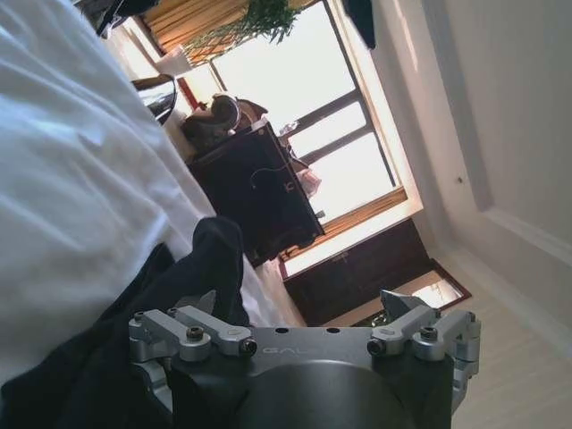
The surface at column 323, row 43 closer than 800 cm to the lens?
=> yes
